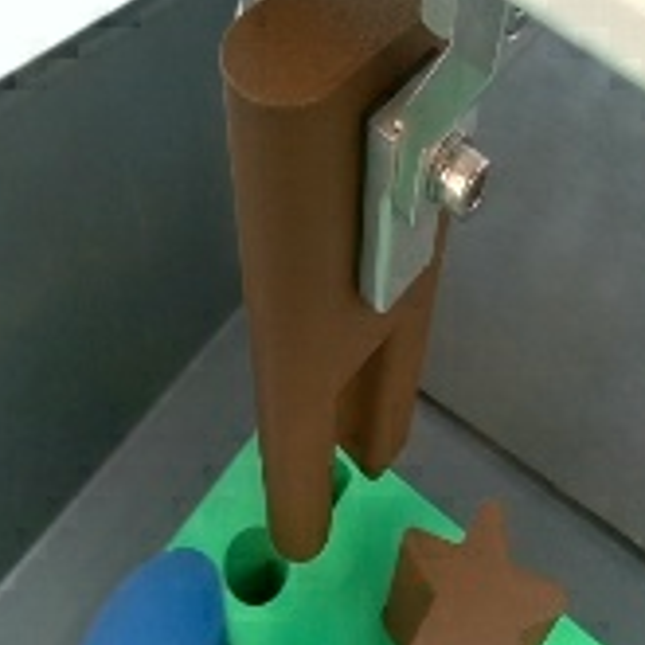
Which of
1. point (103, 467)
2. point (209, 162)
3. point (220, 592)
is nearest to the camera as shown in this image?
point (220, 592)

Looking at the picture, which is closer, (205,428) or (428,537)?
(428,537)

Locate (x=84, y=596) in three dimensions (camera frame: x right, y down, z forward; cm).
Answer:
(-11.3, 9.7, 28.4)

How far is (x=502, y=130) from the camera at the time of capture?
33.8cm

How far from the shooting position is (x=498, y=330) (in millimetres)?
338

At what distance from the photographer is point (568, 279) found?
0.323m

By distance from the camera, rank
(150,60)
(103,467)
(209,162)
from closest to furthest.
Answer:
1. (150,60)
2. (103,467)
3. (209,162)

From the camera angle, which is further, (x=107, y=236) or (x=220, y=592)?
(x=107, y=236)

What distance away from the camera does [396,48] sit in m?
0.117

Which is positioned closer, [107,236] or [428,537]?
[428,537]

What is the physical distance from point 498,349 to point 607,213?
7.7 cm

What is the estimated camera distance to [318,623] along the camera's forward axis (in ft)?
0.770

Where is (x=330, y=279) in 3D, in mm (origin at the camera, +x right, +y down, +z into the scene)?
(2, -7, 139)

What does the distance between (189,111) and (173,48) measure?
26mm

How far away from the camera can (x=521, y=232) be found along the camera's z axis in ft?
1.094

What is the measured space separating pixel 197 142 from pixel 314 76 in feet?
0.775

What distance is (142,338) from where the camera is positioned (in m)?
0.329

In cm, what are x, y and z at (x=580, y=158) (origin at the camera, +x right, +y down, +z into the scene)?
(13.5, -6.5, 32.1)

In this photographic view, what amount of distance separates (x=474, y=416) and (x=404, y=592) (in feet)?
0.480

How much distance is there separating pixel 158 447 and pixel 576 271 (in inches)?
9.22

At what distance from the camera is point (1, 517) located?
0.279 m

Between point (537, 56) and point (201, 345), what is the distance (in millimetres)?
226

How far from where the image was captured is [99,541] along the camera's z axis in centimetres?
29.9
